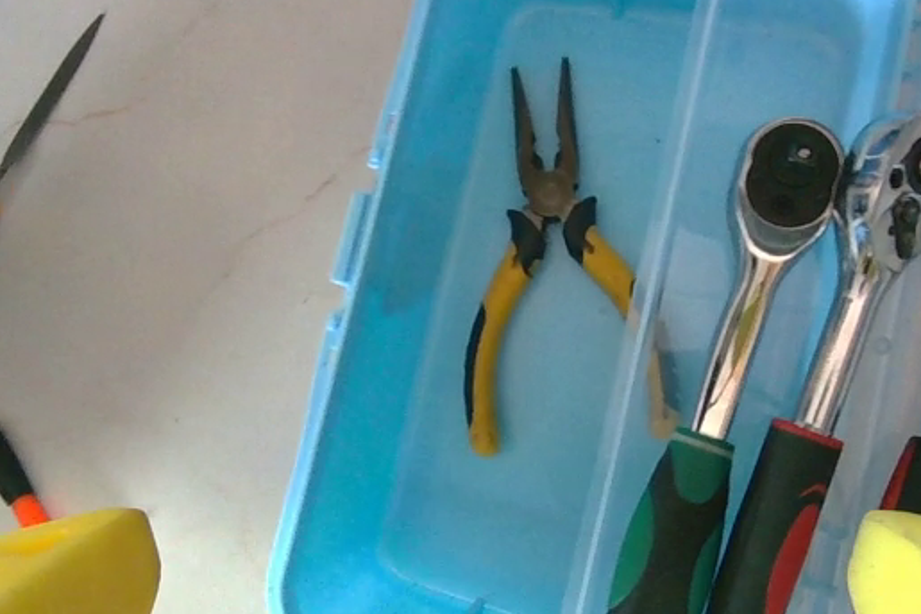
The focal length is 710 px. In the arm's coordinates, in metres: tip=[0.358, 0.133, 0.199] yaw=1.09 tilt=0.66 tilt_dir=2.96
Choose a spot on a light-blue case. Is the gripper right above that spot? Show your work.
Light-blue case: at (354, 457)
Where the gripper would land: (603, 459)
Gap right in the image: about -0.087 m
Gap up in the image: about 0.000 m
Image right, in the arm's axes = (cos(yaw), sin(yaw)) = (cos(1.09), sin(1.09)) = (0.462, 0.887)
Image up, in the arm's axes = (-sin(yaw), cos(yaw)) = (-0.887, 0.462)
Move = gap right * image right + gap up * image up = -0.087 * (0.462, 0.887) + 0.000 * (-0.887, 0.462) = (-0.040, -0.077) m
New position = tip + move = (0.358, 0.133) + (-0.040, -0.077) = (0.318, 0.056) m
Distance to move = sqrt((-0.040)^2 + (-0.077)^2) = 0.087 m
Lined up (within 0.02 m)? 0.087 >= 0.02, so no
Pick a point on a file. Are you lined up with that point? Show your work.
File: at (15, 162)
Where the gripper would land: (603, 459)
Gap right in the image: about -0.303 m
Gap up in the image: about 0.143 m
Image right, in the arm's axes = (cos(yaw), sin(yaw)) = (cos(1.09), sin(1.09)) = (0.462, 0.887)
Image up, in the arm's axes = (-sin(yaw), cos(yaw)) = (-0.887, 0.462)
Move = gap right * image right + gap up * image up = -0.303 * (0.462, 0.887) + 0.143 * (-0.887, 0.462) = (-0.267, -0.203) m
New position = tip + move = (0.358, 0.133) + (-0.267, -0.203) = (0.091, -0.070) m
Distance to move = sqrt((-0.267)^2 + (-0.203)^2) = 0.335 m
Lined up (within 0.02 m)? 0.335 >= 0.02, so no
